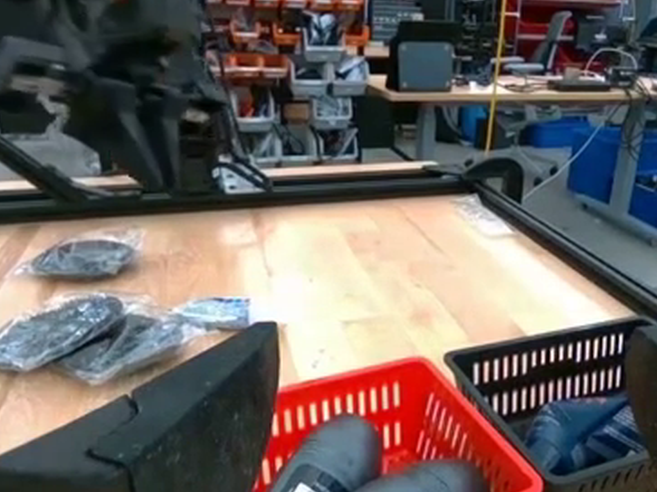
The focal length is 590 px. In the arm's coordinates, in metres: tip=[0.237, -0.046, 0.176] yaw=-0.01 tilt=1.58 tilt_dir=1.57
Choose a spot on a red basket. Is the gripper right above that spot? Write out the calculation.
Red basket: at (431, 425)
Spot straight below the gripper: below the image
Offset right in the image: about 0.012 m
Offset up in the image: about 0.168 m
Image right, in the arm's axes = (cos(yaw), sin(yaw)) = (cos(-0.01), sin(-0.01)) = (1.000, -0.010)
Image up, in the arm's axes = (-sin(yaw), cos(yaw)) = (0.010, 1.000)
Move = offset right * image right + offset up * image up = 0.012 * (1.000, -0.010) + 0.168 * (0.010, 1.000) = (0.014, 0.168) m
New position = tip + move = (0.237, -0.046) + (0.014, 0.168) = (0.251, 0.122) m
Length of the move = sqrt(0.014^2 + 0.168^2) = 0.169 m
Lined up (within 0.02 m)? 0.169 >= 0.02, so no
